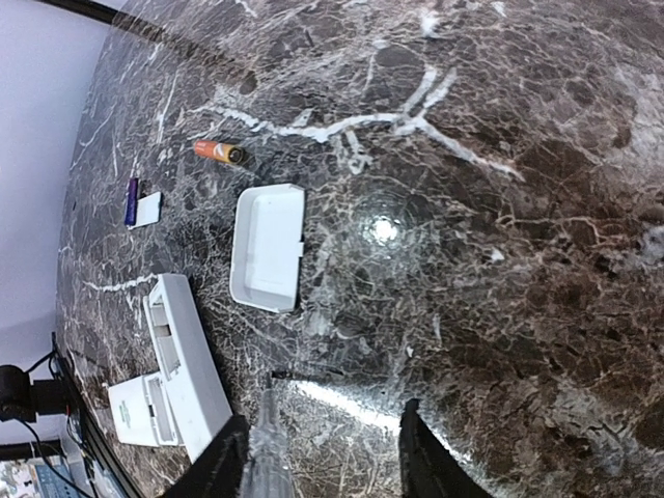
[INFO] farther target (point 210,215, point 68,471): point 68,471
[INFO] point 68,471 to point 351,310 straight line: 0.88 m
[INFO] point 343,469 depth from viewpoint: 0.13 m
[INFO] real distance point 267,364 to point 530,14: 0.19 m
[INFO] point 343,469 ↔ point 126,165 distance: 0.34 m
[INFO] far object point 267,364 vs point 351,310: point 267,364
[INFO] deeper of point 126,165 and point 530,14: point 126,165
